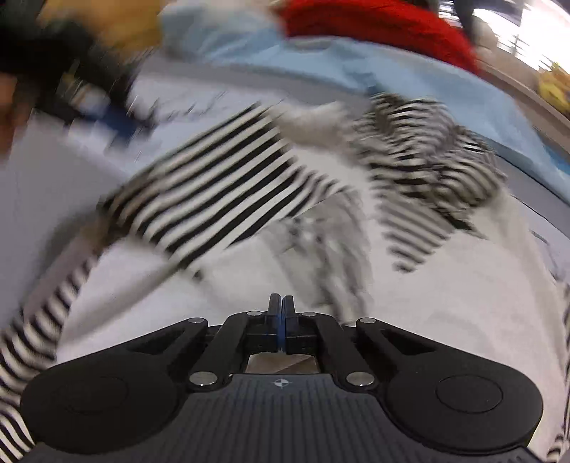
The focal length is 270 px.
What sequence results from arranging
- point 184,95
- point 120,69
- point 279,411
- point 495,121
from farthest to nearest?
point 184,95 > point 495,121 > point 120,69 > point 279,411

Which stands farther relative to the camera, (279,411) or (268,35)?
(268,35)

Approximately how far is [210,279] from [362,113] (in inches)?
16.17

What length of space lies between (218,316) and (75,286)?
128mm

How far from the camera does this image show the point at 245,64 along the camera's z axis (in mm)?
623

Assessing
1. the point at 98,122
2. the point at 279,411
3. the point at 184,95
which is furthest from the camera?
the point at 184,95

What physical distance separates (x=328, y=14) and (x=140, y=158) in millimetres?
572

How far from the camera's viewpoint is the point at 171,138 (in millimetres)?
393

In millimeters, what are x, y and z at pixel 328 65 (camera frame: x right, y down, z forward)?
(113, -434, 556)

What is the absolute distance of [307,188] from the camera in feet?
0.949

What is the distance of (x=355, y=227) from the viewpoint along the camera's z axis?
0.255 metres

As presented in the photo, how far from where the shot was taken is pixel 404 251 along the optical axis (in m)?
0.241

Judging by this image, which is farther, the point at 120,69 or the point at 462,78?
the point at 462,78

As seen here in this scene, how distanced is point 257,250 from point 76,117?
201 millimetres

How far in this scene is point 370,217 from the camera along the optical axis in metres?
0.265

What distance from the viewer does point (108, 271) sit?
188 mm

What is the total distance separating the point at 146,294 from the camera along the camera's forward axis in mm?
193

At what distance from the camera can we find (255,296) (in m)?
0.201

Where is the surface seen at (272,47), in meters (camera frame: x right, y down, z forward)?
(-0.030, -0.548, 0.620)

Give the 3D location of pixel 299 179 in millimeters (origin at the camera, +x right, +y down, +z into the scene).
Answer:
(18, -68, 296)

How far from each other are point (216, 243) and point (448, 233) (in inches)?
9.64

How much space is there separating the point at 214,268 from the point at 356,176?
0.656ft

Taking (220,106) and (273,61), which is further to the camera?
(273,61)
